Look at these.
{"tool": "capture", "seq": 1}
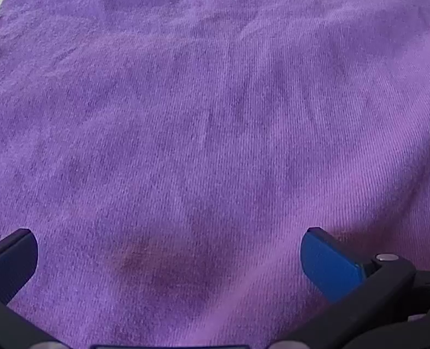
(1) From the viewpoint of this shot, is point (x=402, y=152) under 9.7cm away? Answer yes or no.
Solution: no
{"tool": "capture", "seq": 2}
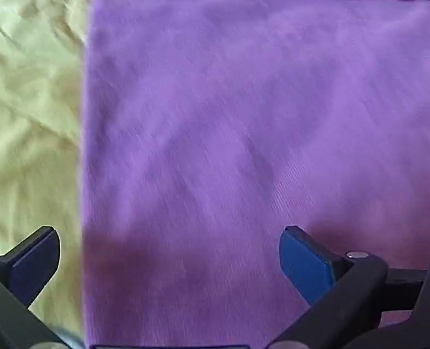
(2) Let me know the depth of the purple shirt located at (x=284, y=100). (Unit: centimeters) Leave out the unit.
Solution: 23.6
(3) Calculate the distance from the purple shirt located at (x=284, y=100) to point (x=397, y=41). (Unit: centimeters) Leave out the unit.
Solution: 14.3
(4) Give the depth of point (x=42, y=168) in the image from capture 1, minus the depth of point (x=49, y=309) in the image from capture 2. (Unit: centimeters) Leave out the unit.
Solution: 4.9
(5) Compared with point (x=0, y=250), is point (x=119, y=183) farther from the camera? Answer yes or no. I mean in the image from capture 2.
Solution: yes
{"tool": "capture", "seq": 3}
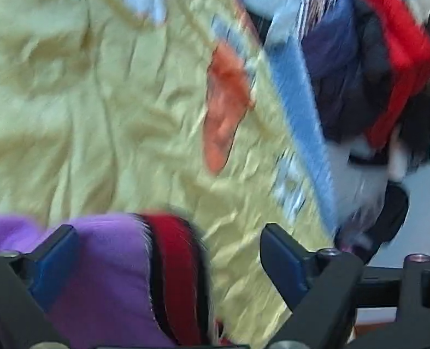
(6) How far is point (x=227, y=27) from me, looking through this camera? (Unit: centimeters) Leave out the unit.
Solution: 45.0
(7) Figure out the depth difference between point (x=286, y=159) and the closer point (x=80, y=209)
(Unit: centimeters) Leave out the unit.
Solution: 33.1
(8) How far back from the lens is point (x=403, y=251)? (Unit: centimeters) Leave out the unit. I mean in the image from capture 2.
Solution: 17.7
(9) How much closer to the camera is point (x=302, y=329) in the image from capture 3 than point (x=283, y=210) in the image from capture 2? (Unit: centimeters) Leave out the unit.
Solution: 11.8
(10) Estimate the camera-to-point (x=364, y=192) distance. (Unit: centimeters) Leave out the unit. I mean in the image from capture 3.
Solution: 158.7
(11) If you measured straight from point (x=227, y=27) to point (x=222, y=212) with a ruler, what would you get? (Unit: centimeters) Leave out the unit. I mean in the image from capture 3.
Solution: 22.2
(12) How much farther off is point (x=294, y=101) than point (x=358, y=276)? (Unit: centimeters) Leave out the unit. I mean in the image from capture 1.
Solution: 12.1
